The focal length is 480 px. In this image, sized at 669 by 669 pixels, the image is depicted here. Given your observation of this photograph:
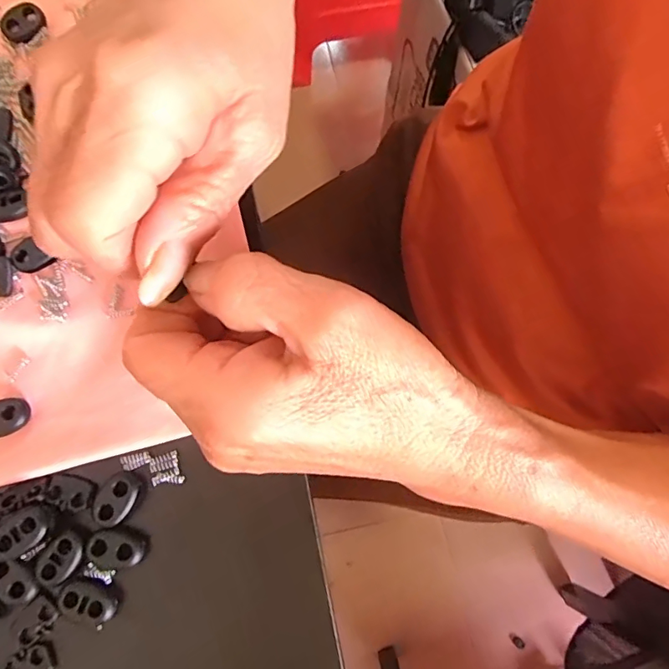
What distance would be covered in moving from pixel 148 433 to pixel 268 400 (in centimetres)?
9.1

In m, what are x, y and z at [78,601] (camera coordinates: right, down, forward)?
(-0.097, 0.101, 0.181)

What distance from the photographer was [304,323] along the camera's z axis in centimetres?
13.3

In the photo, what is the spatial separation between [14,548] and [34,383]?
2.58 inches

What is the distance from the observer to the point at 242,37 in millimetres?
139

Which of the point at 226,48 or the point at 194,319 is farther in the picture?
the point at 194,319

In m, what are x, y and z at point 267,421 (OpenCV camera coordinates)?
(-0.019, 0.024, 0.132)

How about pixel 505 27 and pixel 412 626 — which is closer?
pixel 505 27

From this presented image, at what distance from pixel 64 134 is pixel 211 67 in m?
0.043

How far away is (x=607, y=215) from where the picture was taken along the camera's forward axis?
0.676 feet

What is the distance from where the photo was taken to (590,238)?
21.8cm

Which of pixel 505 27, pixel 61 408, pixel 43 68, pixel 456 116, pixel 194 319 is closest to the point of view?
pixel 43 68

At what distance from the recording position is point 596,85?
7.78 inches

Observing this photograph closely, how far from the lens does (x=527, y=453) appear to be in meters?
0.153

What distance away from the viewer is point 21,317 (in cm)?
21.0

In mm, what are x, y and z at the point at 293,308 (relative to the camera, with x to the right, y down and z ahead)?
(-11, -7, 134)

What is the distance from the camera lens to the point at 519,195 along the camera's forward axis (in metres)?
0.256

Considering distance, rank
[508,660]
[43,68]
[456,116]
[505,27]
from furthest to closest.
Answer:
[508,660]
[505,27]
[456,116]
[43,68]

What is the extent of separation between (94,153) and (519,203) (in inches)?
8.38

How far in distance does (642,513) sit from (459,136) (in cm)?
25.0

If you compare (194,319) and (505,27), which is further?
(505,27)

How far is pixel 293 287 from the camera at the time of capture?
0.135 metres

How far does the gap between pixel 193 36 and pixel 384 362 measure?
0.332 feet
